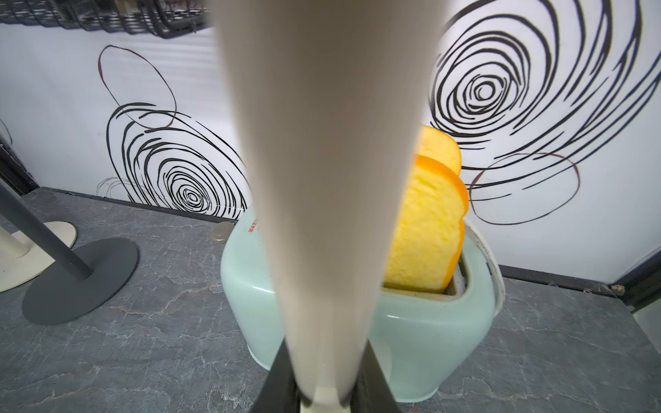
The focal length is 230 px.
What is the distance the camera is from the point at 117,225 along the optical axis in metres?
0.437

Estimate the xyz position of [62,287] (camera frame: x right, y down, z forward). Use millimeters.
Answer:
(-389, 114, 344)

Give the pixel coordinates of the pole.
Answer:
(325, 178)

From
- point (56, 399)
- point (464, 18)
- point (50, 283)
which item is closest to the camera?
point (464, 18)

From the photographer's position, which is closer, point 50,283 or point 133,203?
point 50,283

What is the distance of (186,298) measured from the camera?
335 millimetres

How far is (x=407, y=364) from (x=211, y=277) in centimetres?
29.9

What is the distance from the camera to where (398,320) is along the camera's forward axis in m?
0.157

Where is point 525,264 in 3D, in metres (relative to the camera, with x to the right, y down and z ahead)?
(0.338, 0.092, 0.385)

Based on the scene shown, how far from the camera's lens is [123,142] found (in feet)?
1.406

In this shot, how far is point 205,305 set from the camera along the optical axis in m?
0.329

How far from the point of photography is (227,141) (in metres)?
0.381

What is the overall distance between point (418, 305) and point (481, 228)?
0.909 ft

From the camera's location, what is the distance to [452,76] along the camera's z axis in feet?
0.842

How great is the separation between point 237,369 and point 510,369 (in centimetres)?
32.3

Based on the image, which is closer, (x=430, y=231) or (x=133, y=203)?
(x=430, y=231)

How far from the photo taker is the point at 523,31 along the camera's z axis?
221 mm

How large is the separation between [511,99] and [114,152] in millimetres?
645
